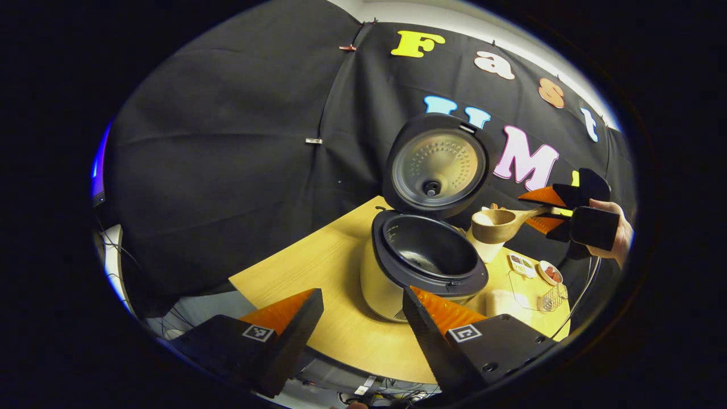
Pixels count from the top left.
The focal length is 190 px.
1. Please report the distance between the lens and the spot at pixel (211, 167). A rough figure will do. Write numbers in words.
Forty-five centimetres
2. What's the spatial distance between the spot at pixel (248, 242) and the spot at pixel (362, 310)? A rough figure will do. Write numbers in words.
Sixty-seven centimetres
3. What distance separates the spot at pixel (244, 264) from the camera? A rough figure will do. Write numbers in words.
Seventy-one centimetres
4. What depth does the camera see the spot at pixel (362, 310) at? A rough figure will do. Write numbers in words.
Thirty-one centimetres
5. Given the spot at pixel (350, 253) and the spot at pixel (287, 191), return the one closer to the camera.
The spot at pixel (350, 253)
